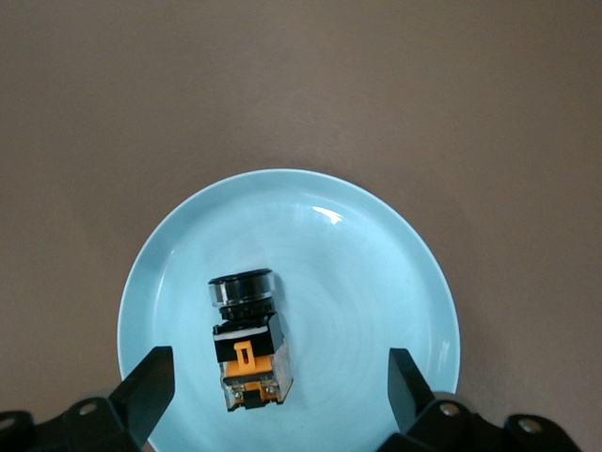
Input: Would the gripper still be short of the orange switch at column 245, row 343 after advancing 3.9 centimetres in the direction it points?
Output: No
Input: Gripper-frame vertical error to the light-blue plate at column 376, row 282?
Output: Up by 30 millimetres
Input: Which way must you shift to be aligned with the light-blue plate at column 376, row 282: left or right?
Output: Right
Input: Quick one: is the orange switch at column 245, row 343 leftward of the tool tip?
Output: Yes
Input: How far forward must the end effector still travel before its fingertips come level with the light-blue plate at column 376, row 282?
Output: 40 millimetres
